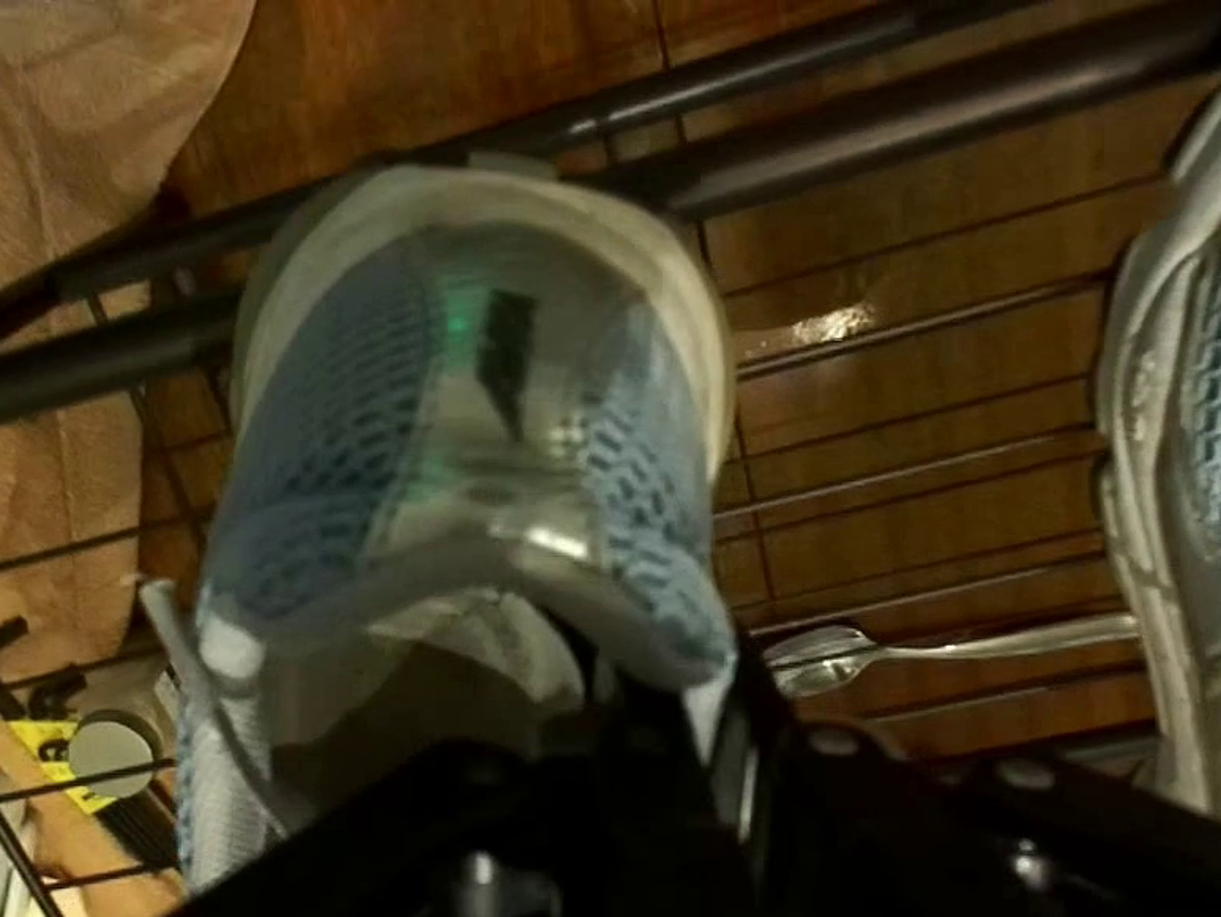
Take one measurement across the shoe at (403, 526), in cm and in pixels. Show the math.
Physical span ≈ 6.2 cm
Opposite edges: (211, 528), (709, 525)
Span in the image = sqrt((709 - 211)^2 + (528 - 525)^2) = 498 px
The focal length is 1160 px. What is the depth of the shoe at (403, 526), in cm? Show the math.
Depth = focal length * physical span / span in the image = 1160 * 6.2 / 498 = 14.4 cm
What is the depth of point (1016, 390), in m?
0.53
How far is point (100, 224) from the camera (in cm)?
49.6
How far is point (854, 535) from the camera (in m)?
0.58
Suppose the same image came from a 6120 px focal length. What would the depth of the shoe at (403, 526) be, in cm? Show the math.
Depth = focal length * physical span / span in the image = 6120 * 6.2 / 498 = 76.2 cm
